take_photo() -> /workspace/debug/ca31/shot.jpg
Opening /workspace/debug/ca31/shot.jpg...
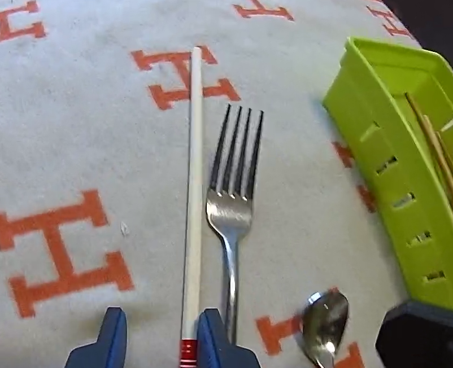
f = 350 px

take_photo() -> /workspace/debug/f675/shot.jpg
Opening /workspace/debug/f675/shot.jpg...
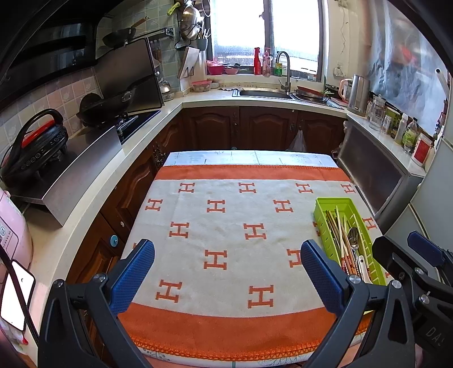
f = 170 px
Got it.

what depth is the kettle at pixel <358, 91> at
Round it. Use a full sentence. The estimated depth of the kettle at pixel <358, 91> from the camera is 76 centimeters.
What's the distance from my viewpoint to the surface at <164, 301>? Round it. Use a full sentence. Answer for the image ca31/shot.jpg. The surface at <164, 301> is at a depth of 13 centimeters.
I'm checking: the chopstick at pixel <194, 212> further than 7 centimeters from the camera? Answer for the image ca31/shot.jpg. Yes.
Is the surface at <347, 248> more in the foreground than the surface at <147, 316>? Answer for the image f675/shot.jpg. No.
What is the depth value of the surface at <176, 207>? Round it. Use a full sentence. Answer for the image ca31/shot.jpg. The estimated depth of the surface at <176, 207> from the camera is 14 centimeters.
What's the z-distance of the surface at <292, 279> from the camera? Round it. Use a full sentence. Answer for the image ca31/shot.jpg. In camera coordinates, the surface at <292, 279> has a depth of 15 centimeters.
